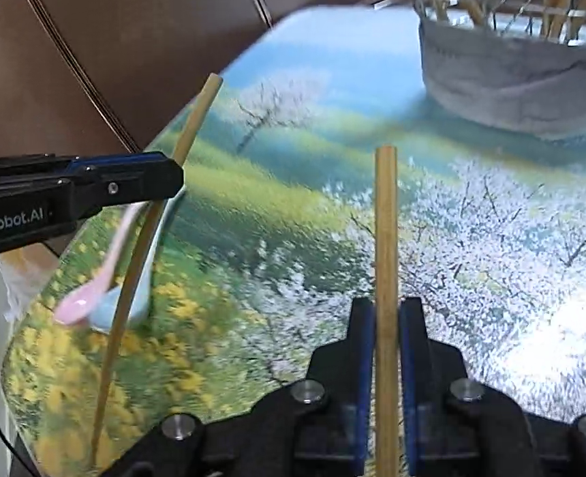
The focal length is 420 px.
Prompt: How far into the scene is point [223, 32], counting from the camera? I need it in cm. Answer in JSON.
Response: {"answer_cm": 50.2}

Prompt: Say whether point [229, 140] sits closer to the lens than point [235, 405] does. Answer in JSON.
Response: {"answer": false}

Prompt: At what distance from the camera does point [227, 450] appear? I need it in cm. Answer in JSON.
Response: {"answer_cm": 7.2}

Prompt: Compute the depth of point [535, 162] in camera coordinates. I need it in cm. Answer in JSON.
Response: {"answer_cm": 23.2}

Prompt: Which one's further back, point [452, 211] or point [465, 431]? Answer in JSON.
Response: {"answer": "point [452, 211]"}

